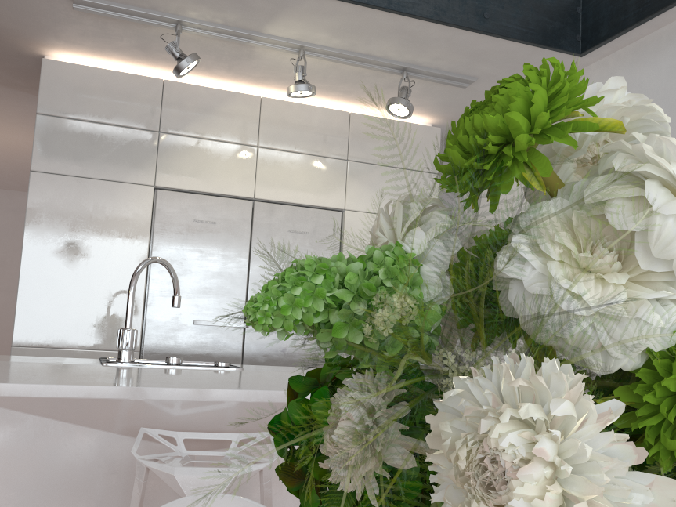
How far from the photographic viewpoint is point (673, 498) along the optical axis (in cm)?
23

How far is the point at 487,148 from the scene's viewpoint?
299mm

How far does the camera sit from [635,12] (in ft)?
10.2

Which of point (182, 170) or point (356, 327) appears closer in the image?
point (356, 327)

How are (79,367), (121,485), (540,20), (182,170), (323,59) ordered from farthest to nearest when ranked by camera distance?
(182,170)
(323,59)
(540,20)
(79,367)
(121,485)

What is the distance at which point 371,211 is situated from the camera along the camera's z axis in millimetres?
4311

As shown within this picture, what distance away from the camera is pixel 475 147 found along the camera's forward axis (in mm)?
306

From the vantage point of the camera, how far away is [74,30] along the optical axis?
3.53 meters

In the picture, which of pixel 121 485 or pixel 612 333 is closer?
pixel 612 333

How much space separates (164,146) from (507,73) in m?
1.93

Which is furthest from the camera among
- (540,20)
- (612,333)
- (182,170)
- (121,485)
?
(182,170)

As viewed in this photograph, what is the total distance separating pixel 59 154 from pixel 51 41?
0.59 m

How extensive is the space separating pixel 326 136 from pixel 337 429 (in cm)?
402

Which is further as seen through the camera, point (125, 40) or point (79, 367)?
point (125, 40)

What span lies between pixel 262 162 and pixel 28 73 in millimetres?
1495

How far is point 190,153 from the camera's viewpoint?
13.0ft

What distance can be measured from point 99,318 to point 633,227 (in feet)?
12.2

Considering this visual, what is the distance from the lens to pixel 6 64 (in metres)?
4.05

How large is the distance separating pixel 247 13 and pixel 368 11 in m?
0.56

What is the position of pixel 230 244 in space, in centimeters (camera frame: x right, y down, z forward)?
(-62, -5, 400)

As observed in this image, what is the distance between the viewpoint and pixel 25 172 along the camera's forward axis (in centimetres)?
688

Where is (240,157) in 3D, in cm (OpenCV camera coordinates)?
(-57, -56, 406)

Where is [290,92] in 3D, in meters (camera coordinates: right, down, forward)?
(-0.24, -0.80, 3.46)
